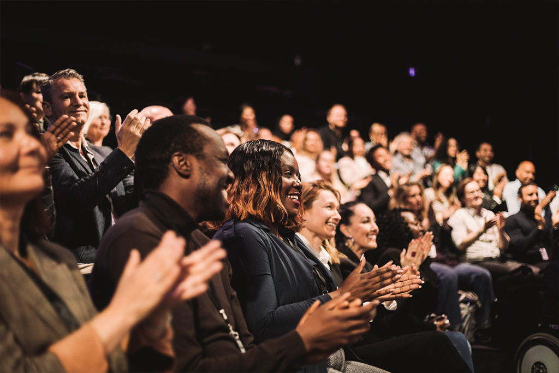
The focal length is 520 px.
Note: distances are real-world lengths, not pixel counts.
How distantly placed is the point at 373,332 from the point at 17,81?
271 centimetres

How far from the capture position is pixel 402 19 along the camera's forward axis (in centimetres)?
654

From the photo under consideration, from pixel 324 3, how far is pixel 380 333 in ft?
15.3

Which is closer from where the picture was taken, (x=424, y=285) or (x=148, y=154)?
(x=148, y=154)

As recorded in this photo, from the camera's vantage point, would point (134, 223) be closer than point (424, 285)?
Yes

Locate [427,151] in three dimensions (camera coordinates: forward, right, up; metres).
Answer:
(7.61, 2.15, 0.52)

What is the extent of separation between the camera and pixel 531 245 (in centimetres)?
446

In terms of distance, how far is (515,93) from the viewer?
6.85 metres

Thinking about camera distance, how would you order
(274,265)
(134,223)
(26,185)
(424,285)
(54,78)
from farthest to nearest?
(424,285), (54,78), (274,265), (134,223), (26,185)

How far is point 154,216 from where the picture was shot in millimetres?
1390

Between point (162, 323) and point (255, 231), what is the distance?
87cm

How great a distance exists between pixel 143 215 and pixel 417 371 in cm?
154

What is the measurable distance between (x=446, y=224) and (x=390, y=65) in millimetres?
3460

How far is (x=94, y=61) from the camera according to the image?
20.2 feet

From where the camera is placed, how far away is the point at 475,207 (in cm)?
500

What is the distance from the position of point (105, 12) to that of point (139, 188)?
557cm

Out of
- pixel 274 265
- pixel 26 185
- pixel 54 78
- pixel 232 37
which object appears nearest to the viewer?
pixel 26 185

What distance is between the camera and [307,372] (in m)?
1.81

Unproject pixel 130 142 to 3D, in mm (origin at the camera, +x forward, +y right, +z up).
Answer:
(2283, -651, 193)

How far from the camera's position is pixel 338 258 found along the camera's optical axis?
329 cm

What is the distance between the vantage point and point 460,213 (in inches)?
194

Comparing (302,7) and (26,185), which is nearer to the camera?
(26,185)

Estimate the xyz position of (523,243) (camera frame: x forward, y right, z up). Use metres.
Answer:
(4.50, 2.10, -0.49)
